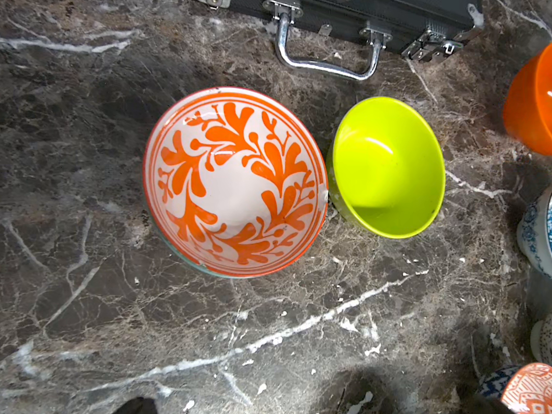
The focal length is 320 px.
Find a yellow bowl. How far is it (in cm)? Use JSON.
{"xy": [386, 168], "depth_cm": 30.6}
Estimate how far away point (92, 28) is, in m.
0.24
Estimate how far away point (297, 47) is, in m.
0.30
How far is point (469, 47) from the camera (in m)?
0.40
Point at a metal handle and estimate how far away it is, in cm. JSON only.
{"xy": [283, 7], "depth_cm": 27.1}
